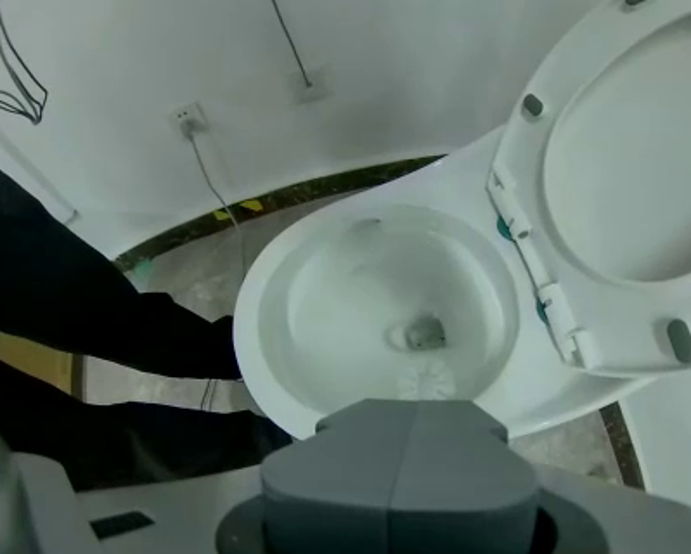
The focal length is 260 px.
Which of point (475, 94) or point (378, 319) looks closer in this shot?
point (378, 319)

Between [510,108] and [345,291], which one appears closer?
[345,291]

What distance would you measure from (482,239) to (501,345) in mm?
165

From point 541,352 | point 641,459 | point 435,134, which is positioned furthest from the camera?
point 435,134

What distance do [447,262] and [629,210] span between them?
292 mm

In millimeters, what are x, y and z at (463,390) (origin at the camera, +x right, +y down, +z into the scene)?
(162, 160, 318)

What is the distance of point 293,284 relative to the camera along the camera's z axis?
41.7cm

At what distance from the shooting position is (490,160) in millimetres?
363

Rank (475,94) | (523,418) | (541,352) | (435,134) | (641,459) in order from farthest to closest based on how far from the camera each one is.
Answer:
1. (435,134)
2. (475,94)
3. (641,459)
4. (541,352)
5. (523,418)

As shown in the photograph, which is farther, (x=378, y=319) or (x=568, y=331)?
(x=378, y=319)

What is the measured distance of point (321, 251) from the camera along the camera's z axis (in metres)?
0.428

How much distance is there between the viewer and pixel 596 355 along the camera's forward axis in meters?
0.186

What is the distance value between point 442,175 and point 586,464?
888mm

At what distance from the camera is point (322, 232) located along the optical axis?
1.351ft

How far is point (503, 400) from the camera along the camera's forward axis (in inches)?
9.39

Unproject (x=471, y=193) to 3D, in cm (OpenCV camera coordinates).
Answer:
(19.6, -14.3, 38.6)

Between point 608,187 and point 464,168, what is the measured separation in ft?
0.745

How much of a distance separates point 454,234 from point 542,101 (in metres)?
0.234

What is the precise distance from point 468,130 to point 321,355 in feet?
2.989

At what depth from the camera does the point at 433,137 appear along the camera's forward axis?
2.785ft

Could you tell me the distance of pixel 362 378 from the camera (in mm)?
416

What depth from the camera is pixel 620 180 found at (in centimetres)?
17.5

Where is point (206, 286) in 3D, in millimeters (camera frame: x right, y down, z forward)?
(-468, 22, 884)
